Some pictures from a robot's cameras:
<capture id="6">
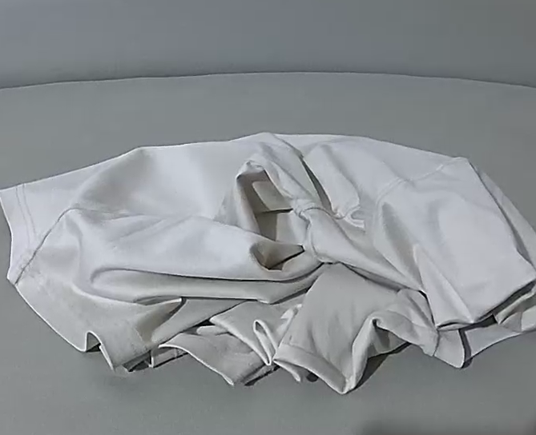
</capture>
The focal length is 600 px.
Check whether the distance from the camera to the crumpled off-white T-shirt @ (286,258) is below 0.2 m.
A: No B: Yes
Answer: A
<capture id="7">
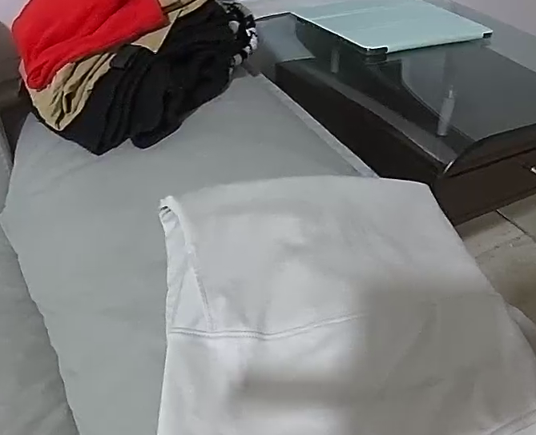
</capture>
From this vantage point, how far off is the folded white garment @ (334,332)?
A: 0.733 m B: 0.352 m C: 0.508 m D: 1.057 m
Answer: B
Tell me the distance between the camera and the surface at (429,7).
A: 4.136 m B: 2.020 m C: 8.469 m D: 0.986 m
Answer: D
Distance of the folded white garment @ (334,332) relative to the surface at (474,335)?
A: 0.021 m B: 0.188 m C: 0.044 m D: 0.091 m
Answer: D
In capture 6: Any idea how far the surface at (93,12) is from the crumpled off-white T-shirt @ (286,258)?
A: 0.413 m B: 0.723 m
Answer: A
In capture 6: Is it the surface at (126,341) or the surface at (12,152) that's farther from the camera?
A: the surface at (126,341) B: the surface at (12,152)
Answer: B
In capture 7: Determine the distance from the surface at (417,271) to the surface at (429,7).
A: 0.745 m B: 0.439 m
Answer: A
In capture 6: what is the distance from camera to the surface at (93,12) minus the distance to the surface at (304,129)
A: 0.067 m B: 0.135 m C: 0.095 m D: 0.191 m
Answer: C
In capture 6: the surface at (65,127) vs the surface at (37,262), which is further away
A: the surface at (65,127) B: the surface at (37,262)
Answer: A
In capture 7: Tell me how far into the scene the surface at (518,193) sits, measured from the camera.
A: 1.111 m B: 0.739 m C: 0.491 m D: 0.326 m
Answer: B
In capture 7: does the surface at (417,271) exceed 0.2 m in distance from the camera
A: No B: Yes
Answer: B
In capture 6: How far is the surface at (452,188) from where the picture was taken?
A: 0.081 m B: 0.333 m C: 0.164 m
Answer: B
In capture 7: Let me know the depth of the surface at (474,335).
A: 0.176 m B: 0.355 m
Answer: B
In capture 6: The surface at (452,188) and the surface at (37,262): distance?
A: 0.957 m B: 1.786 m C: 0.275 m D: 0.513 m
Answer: C
